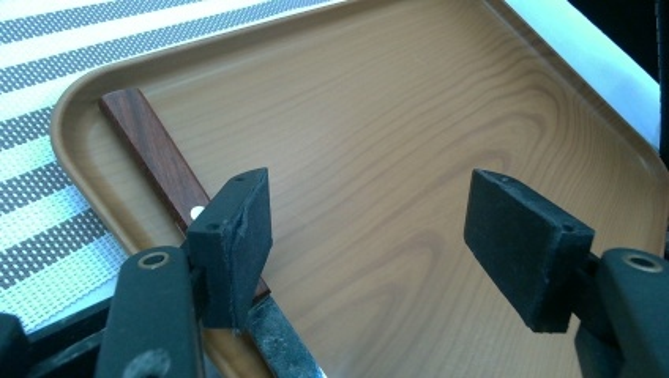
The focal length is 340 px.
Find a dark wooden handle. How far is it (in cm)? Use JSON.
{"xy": [128, 112], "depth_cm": 13.0}
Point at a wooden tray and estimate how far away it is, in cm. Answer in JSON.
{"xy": [370, 96], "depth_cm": 20.4}
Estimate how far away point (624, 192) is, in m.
0.275
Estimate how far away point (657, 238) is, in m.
0.254
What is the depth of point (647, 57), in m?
0.432
